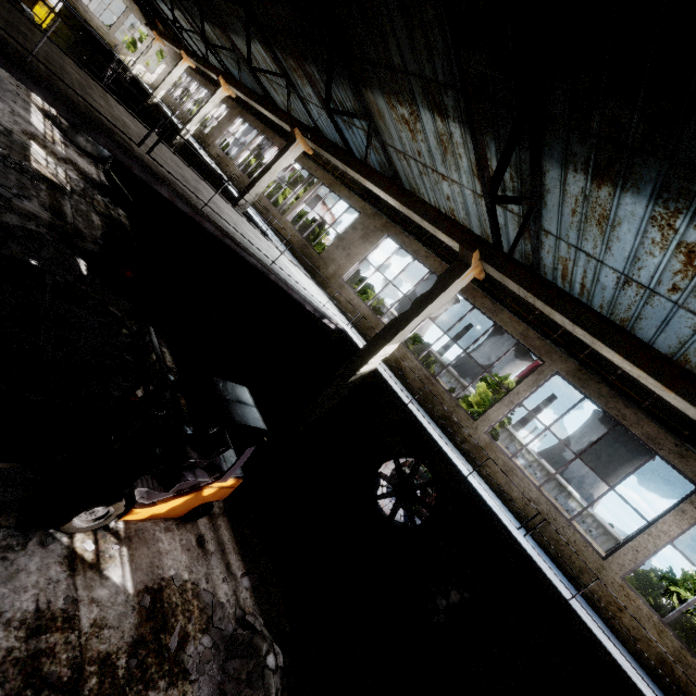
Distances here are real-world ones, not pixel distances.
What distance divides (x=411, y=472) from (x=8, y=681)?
29.1ft

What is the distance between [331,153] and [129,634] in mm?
13867

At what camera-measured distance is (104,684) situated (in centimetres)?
391

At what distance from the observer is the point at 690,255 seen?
5.94m

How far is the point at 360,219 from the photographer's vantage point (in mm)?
15305

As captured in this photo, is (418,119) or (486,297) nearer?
(418,119)

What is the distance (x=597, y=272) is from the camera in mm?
8320

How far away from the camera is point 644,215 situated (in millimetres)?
6098

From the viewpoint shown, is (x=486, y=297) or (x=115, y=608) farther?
(x=486, y=297)

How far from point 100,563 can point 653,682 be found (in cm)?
1028

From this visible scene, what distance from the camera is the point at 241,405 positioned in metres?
5.84

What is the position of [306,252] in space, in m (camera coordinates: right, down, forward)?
(-1.95, -4.43, 16.19)

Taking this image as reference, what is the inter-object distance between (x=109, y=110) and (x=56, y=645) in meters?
7.90

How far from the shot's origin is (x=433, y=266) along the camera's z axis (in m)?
12.7

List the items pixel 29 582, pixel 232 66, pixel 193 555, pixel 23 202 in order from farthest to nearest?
1. pixel 232 66
2. pixel 23 202
3. pixel 193 555
4. pixel 29 582

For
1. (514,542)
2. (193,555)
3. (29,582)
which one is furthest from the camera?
(514,542)

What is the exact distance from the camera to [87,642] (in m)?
4.05

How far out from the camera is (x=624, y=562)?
7.71 metres

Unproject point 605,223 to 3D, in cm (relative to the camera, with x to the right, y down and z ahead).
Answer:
(515, -249, 697)

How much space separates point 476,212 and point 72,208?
532 inches

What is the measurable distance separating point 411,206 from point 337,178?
322 inches

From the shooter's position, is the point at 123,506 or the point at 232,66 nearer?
the point at 123,506

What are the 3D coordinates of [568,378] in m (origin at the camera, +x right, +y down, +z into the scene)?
(5.98, 0.84, 9.45)
